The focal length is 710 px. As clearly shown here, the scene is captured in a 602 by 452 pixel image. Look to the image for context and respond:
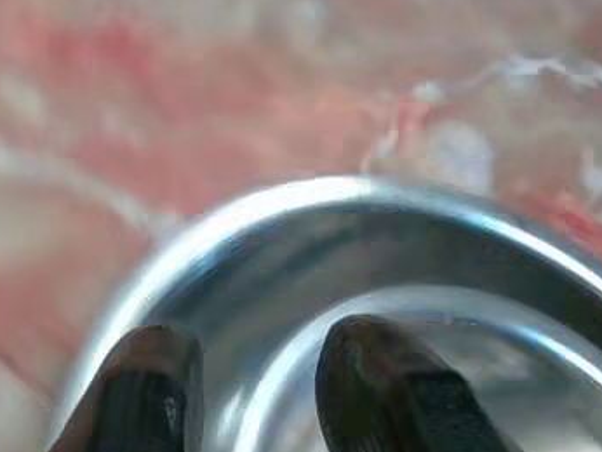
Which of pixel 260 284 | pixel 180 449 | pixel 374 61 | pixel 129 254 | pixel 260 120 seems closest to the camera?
pixel 180 449

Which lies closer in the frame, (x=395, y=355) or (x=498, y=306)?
(x=395, y=355)

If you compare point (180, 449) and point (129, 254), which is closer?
point (180, 449)

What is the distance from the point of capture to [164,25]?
0.27 m

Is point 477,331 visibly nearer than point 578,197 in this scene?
Yes

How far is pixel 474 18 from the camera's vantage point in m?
0.34

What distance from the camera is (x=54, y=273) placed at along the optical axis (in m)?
0.19

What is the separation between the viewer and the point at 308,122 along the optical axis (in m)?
0.26

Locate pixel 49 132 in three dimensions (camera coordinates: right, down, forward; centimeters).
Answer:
(-8.0, -3.0, 22.0)

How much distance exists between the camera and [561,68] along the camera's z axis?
34.1 centimetres

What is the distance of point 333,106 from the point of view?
0.27 meters

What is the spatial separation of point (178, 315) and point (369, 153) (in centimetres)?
12.1

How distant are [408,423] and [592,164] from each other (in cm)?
26.2

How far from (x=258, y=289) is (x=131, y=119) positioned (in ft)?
0.30

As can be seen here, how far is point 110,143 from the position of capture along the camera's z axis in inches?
8.85

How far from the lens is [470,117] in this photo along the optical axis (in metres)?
0.30

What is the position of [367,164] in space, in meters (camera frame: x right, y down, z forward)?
(0.023, -0.021, 0.259)

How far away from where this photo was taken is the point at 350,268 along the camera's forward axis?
6.93 inches

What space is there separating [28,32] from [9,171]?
0.07 m

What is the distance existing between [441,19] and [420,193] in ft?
0.58

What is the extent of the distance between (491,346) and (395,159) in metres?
0.10

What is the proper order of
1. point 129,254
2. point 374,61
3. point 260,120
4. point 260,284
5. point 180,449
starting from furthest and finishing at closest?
point 374,61 > point 260,120 > point 129,254 > point 260,284 > point 180,449

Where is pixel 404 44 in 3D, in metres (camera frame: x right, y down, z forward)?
(0.042, -0.075, 0.313)
